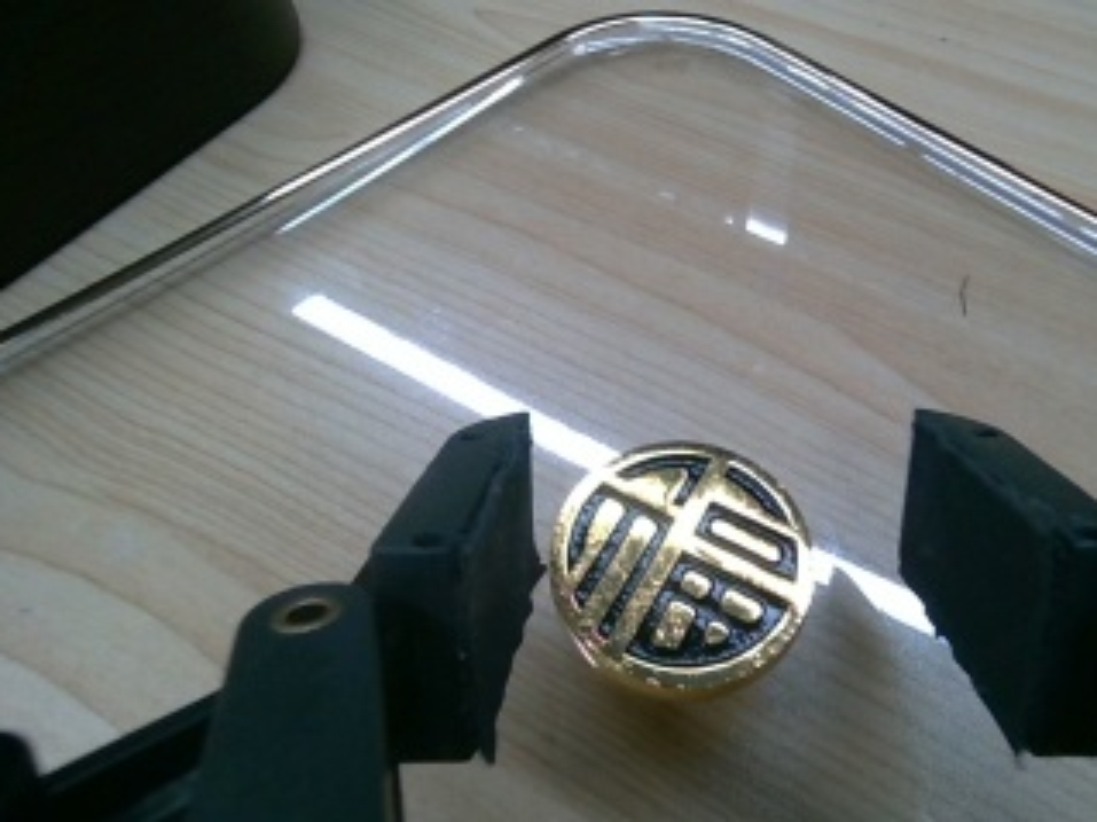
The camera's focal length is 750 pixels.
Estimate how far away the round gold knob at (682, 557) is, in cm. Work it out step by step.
True size ≈ 3.2 cm
Edge pixels: (682, 445), (682, 693)
Size in the image = 693 - 445 = 248 px
Distance = focal length * true size / size in the image = 750 * 3.2 / 248 = 9.7 cm
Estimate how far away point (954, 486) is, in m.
0.08
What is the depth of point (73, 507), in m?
0.13
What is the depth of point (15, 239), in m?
0.15
